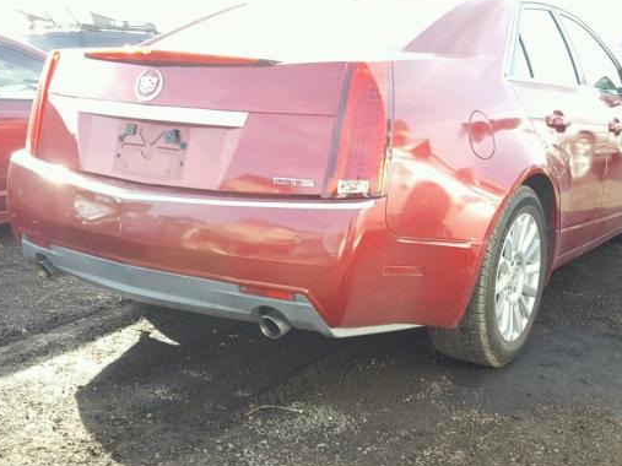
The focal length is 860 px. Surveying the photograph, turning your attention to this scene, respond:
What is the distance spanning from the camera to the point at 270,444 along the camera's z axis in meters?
2.80

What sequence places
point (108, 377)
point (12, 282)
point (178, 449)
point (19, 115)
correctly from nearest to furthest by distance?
point (178, 449) → point (108, 377) → point (12, 282) → point (19, 115)

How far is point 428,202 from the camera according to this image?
9.49ft

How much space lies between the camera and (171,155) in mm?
2954

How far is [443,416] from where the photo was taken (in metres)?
3.05

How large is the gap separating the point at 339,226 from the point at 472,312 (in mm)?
806

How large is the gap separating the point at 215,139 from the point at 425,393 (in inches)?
49.3

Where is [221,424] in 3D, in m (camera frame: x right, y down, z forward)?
(-0.30, 0.65, 2.94)

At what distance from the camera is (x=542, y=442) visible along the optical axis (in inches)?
112

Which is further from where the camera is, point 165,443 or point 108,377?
point 108,377

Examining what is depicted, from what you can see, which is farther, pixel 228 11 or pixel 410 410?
pixel 228 11

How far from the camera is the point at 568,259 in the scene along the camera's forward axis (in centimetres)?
431

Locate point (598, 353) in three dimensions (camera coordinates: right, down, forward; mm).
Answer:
(1265, 533, 3766)

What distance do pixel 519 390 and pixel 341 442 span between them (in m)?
0.86

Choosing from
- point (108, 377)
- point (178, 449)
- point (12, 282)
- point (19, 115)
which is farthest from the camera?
point (19, 115)

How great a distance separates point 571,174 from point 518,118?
2.21 ft

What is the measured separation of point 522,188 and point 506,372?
2.48 feet

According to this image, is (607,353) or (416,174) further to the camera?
(607,353)

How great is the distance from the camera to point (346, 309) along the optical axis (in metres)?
2.80

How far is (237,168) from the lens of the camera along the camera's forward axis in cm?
282

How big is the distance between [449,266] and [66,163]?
4.80ft

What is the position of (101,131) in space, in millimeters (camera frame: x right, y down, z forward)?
(-759, -367, 3143)

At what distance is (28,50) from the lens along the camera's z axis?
6.11 m
